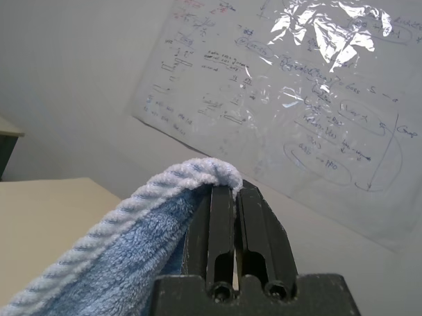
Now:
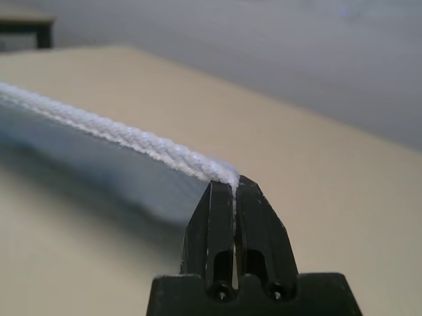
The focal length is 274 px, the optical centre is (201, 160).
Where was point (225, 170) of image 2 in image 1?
moved
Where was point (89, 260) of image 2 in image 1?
out of view
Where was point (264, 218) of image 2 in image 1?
on the gripper
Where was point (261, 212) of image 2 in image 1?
on the gripper
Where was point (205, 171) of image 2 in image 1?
moved
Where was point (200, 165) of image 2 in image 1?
moved
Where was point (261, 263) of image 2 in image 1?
on the gripper
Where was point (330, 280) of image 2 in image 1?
on the gripper
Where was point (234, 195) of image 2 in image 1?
on the gripper
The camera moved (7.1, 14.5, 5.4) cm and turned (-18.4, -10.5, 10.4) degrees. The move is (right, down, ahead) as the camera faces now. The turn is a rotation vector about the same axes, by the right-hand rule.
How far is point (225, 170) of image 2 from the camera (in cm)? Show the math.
In image 1: it moved, so can't triangulate
Depth: about 12.5 cm
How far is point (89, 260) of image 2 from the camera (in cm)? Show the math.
In image 1: out of view, so can't triangulate
Depth: about 20.3 cm
